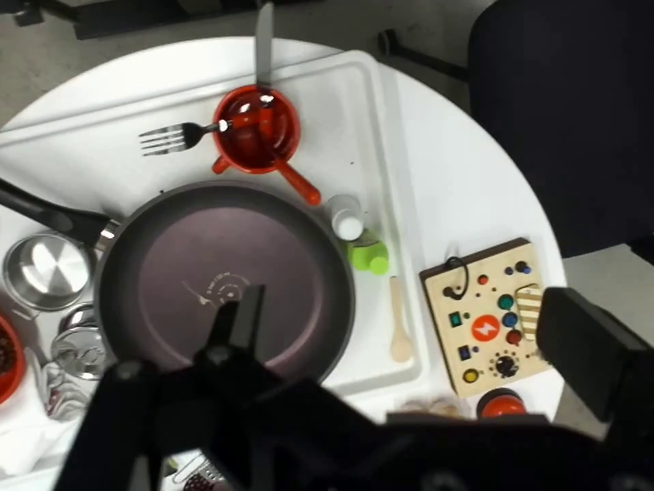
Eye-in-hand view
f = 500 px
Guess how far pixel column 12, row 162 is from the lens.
563 millimeters
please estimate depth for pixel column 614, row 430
89 millimeters
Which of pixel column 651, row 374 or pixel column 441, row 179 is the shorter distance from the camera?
Pixel column 651, row 374
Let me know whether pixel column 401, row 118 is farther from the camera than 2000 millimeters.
No
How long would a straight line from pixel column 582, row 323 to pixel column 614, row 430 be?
55 millimeters
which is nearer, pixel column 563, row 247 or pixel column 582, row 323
Pixel column 582, row 323
